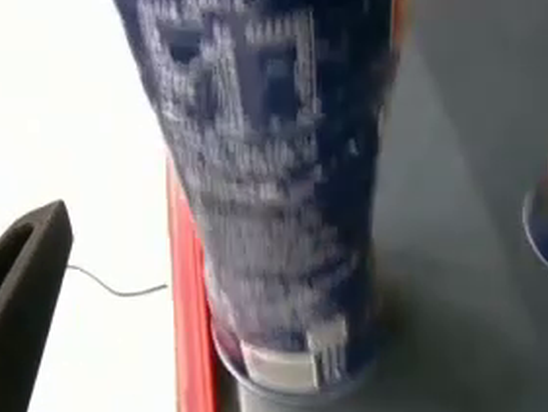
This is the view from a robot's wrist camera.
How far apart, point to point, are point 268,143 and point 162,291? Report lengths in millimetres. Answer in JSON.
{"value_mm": 1188}

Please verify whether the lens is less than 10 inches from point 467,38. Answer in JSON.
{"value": false}

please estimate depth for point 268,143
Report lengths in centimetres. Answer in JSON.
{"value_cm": 14.1}

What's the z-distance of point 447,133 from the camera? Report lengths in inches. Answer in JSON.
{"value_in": 11.8}

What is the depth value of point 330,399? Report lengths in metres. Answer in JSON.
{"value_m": 0.231}

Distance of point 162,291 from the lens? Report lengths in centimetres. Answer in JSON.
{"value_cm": 129.2}

